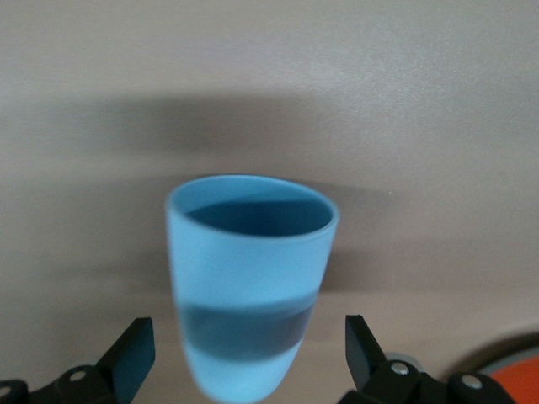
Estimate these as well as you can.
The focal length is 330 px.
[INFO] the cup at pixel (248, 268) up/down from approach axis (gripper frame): up 0.037 m
